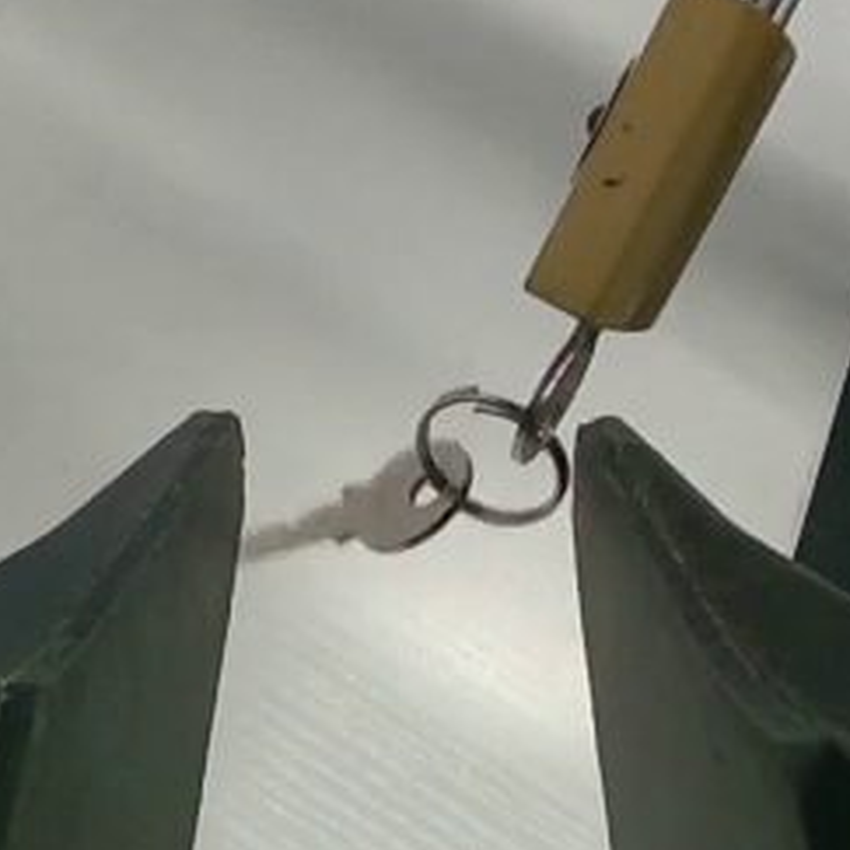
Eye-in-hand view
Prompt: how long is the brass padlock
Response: ~3.1 centimeters

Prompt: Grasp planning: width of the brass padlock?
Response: ~1.3 centimeters

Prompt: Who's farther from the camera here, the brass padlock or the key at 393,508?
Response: the key

